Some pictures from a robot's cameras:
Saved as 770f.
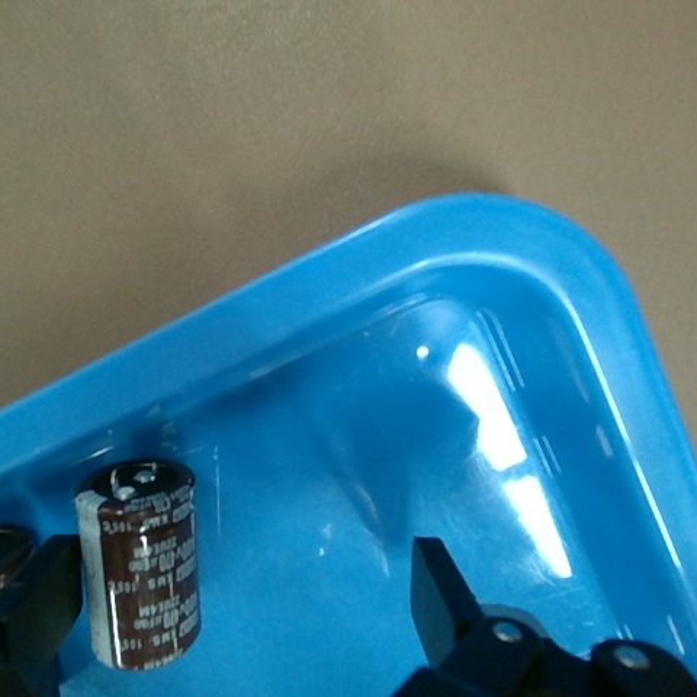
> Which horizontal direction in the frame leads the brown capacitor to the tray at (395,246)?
right
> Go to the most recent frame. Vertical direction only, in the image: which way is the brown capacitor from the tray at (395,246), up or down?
down
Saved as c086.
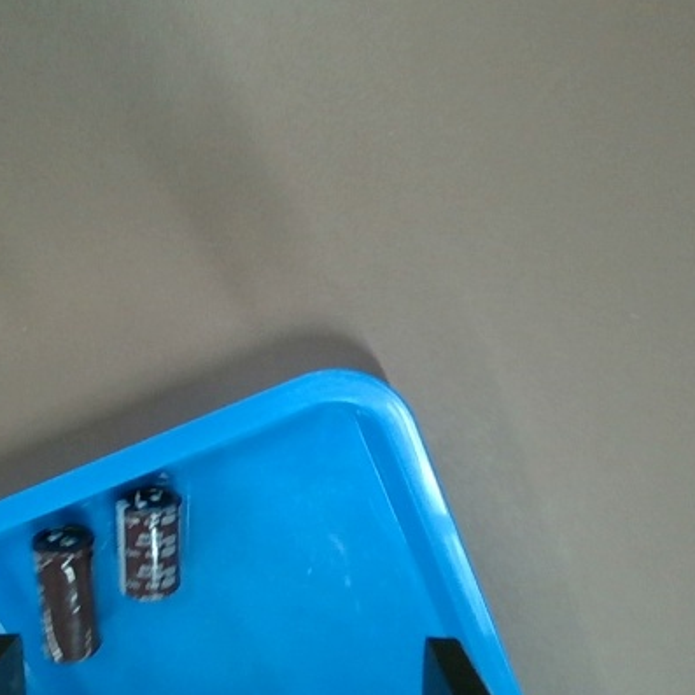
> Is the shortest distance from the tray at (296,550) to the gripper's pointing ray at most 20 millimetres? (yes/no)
no
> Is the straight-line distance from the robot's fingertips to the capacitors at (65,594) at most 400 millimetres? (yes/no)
yes
